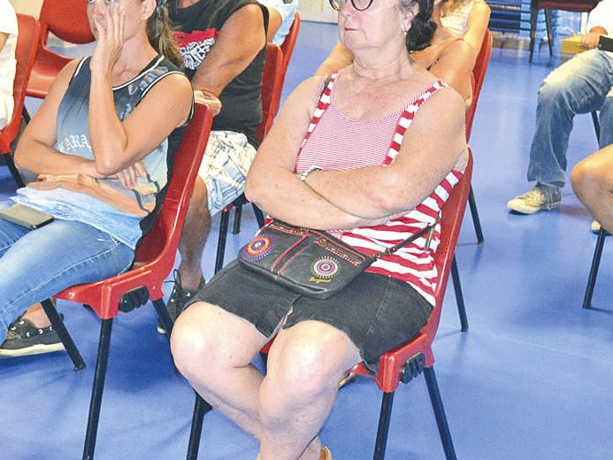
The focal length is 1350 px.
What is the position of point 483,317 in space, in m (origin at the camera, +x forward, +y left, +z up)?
(4.63, -0.59, -0.29)

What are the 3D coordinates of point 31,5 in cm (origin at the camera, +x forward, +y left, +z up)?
(995, 206, 168)

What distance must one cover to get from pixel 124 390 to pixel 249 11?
1394 millimetres

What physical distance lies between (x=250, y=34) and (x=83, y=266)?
4.72ft

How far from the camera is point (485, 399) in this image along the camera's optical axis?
3.94m

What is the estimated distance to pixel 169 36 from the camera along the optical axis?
360 centimetres

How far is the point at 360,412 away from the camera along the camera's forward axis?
378 centimetres

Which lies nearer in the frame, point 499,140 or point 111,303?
point 111,303

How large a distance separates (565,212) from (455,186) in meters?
2.95

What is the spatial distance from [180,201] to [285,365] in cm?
82

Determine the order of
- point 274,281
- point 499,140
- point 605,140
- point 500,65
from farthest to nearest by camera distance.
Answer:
point 500,65 > point 499,140 > point 605,140 > point 274,281

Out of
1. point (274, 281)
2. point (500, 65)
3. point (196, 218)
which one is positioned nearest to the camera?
point (274, 281)

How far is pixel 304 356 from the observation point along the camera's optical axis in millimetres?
2839

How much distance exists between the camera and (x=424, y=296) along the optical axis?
3103 millimetres

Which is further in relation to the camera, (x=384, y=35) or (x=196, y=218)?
(x=196, y=218)

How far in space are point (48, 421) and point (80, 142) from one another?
2.46ft

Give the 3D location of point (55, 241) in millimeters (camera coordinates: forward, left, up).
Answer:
(3272, 613, -30)

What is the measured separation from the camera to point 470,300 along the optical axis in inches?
188

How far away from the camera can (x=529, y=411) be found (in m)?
3.88

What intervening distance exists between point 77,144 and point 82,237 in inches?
12.3

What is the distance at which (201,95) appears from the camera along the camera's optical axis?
163 inches

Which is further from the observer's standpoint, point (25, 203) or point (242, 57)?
point (242, 57)

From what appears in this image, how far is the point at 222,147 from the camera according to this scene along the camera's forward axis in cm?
444
